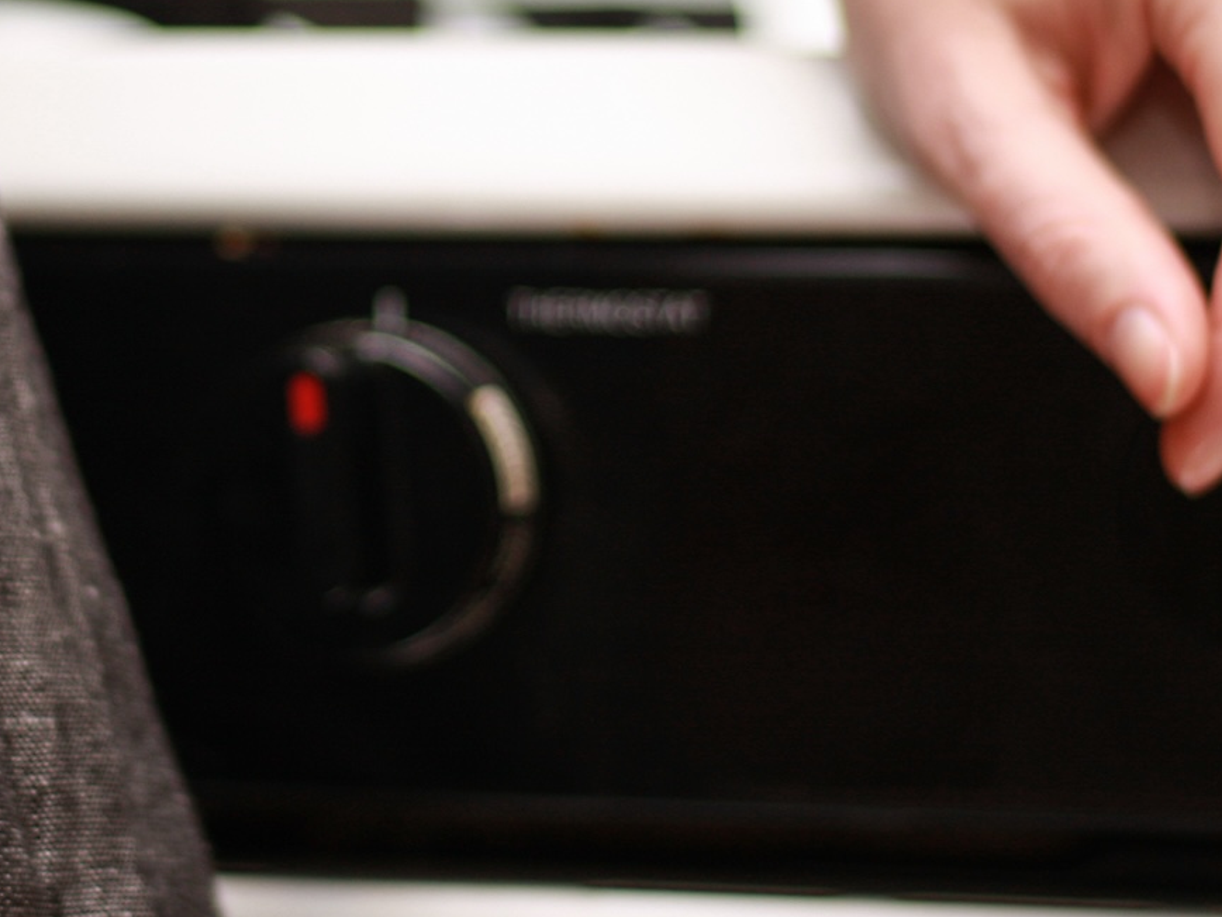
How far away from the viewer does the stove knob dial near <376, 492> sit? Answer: about 48.8 cm
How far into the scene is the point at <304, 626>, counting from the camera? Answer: about 49.8 cm
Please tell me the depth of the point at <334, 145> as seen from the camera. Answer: about 49.4 cm
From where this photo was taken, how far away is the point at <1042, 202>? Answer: about 45.5 cm
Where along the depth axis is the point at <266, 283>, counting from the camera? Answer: about 49.6 cm
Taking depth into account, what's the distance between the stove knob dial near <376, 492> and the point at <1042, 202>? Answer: about 11.6 cm
